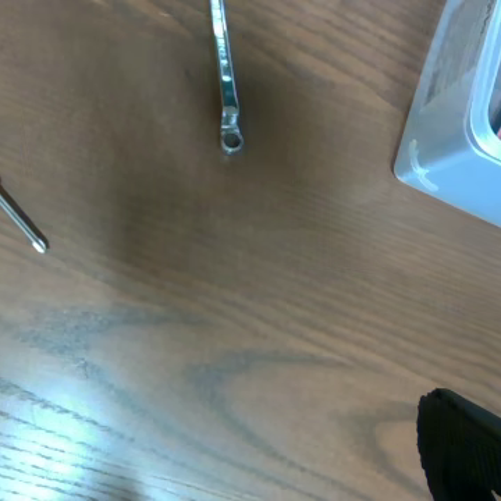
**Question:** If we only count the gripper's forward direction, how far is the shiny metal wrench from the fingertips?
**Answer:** about 23.3 centimetres

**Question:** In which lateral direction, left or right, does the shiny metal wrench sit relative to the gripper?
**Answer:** right

